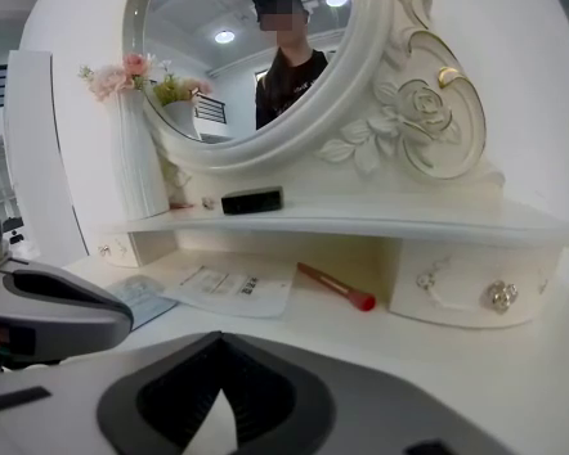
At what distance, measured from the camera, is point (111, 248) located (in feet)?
0.934

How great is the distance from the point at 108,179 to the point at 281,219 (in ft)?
1.846

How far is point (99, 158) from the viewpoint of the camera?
1.311ft

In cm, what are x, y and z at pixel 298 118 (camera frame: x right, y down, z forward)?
(2.2, -13.5, 23.3)

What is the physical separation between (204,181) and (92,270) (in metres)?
0.328

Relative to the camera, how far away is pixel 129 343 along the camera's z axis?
12.6cm

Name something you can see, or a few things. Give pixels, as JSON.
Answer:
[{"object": "glittering knob", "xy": [496, 296]}]

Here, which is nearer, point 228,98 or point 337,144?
point 337,144

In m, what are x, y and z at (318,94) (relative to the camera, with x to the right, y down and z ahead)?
(0.048, -0.158, 0.218)

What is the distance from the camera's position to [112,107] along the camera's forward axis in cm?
21.6

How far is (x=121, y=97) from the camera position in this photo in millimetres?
216

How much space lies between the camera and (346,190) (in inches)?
10.28

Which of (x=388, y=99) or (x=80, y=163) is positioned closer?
(x=388, y=99)

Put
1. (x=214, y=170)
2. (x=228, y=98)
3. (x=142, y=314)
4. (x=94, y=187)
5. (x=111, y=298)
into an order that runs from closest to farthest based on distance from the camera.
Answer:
(x=111, y=298) < (x=142, y=314) < (x=214, y=170) < (x=94, y=187) < (x=228, y=98)

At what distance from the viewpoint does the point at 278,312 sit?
18.0cm

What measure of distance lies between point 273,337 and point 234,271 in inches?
5.01

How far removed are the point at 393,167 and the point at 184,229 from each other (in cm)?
26.5

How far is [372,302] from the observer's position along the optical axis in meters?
0.179
